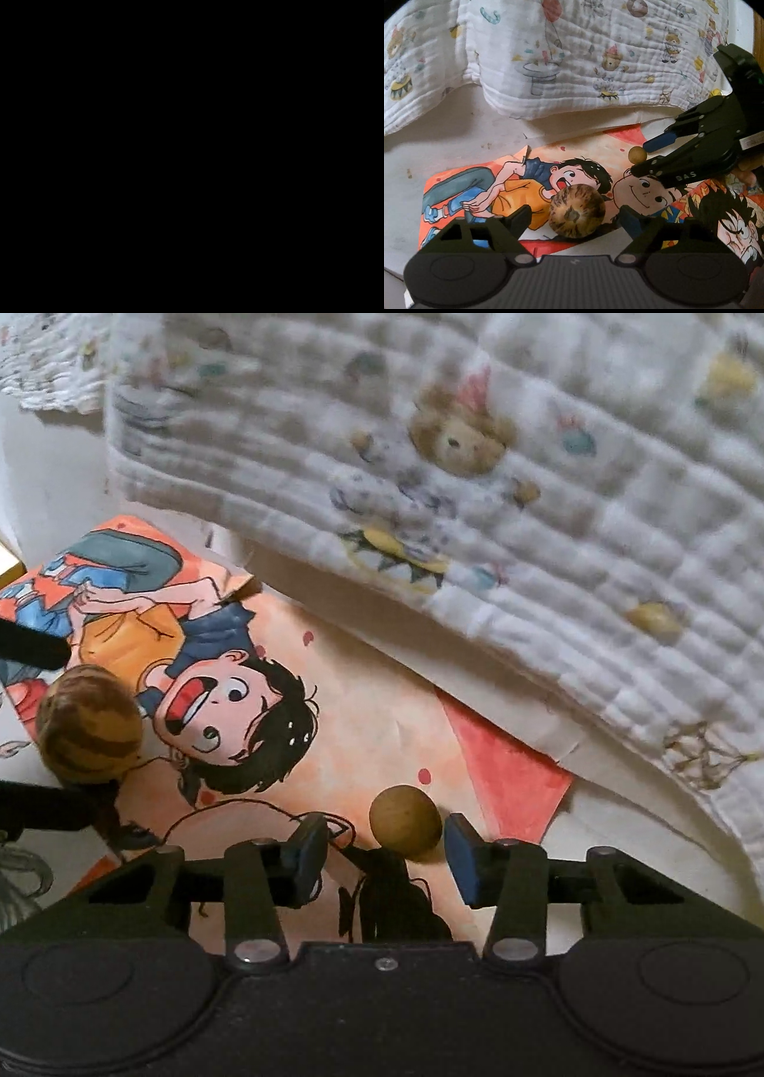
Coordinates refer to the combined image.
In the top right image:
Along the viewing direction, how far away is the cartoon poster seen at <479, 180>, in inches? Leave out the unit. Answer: 8.2
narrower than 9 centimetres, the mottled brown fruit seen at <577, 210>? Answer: yes
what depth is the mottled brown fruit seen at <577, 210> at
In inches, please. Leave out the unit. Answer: 5.7
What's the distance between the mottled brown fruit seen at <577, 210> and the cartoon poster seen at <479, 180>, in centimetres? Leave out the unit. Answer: 14.4
